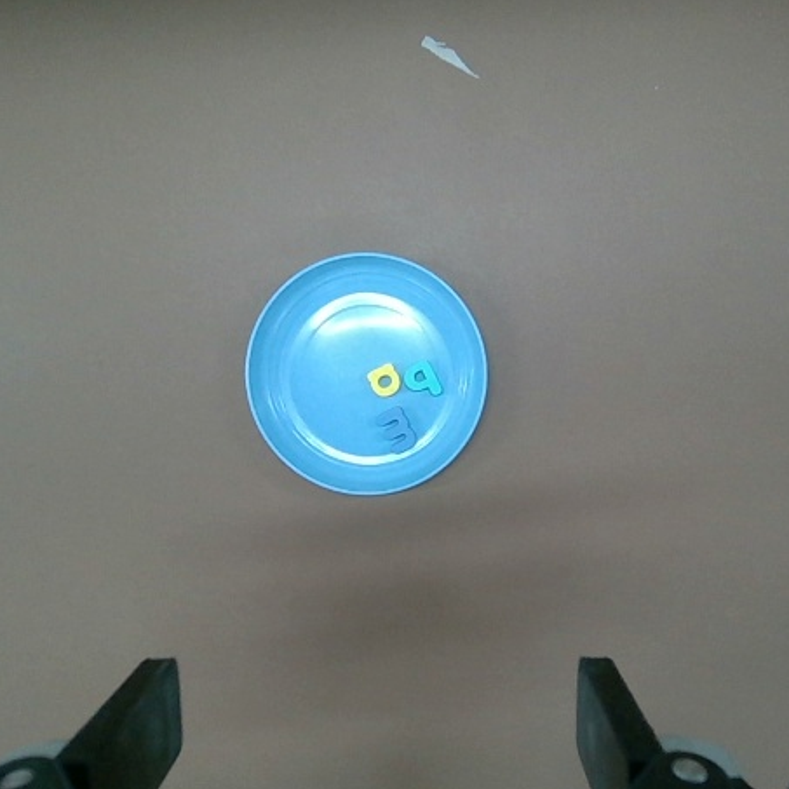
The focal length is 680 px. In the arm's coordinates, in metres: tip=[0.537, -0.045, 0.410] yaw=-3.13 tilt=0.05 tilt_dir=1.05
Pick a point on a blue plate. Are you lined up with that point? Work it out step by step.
Blue plate: pixel (298, 384)
Where the gripper would land: (423, 430)
Offset right in the picture: about -0.104 m
Offset up in the picture: about 0.041 m
Picture right, in the arm's axes = (cos(yaw), sin(yaw)) = (cos(-3.13), sin(-3.13)) = (-1.000, -0.012)
Picture up, in the arm's axes = (-sin(yaw), cos(yaw)) = (0.012, -1.000)
Move = offset right * picture right + offset up * picture up = -0.104 * (-1.000, -0.012) + 0.041 * (0.012, -1.000) = (0.104, -0.040) m
Goal = tip + move = (0.537, -0.045) + (0.104, -0.040) = (0.641, -0.085) m
Length of the move = sqrt(0.104^2 + (-0.040)^2) = 0.111 m
Lined up (within 0.02 m)? 0.111 >= 0.02, so no
